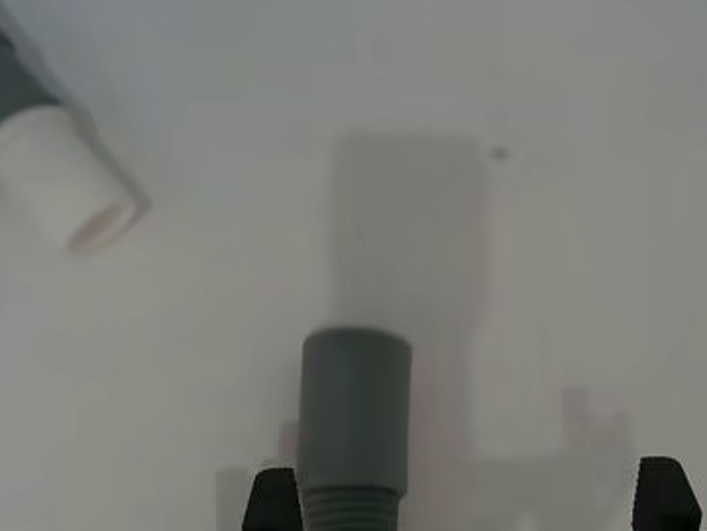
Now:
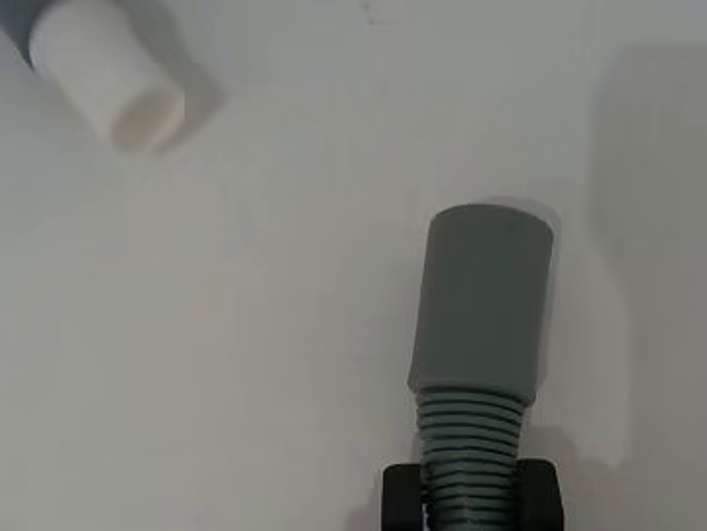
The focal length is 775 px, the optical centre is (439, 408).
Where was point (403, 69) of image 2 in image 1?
[344, 210]
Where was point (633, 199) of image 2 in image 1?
[525, 368]
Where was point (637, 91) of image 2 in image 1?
[535, 279]
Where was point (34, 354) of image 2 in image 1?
out of view
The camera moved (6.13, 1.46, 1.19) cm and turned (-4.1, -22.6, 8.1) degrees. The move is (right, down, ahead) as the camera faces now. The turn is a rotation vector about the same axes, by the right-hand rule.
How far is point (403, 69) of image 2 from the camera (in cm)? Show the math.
Same point in image 1: (344, 210)
Lens distortion: small
Without the rotation = (344, 210) rotated by (4.1, 22.6, -8.1) degrees = (623, 138)
Shift in x = 623 - 403 = 220 px
Pixels from centre = 623 - 439 = 184 px
Depth = (focal length · move right - pixels from centre · move ahead) / shift = (775 · 6.13 - 184 · 1.19) / 220 = (4750.75 - 218.96) / 220 = 4531.79 / 220 = 20.6 cm
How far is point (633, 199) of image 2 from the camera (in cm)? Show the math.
Same point in image 1: (525, 368)
Lens distortion: small
Without the rotation = (525, 368) rotated by (4.1, 22.6, -8.1) degrees = (856, 265)
Shift in x = 856 - 633 = 223 px
Pixels from centre = 856 - 439 = 417 px
Depth = (focal length · move right - pixels from centre · move ahead) / shift = (775 · 6.13 - 417 · 1.19) / 223 = (4750.75 - 496.23) / 223 = 4254.52 / 223 = 19.1 cm
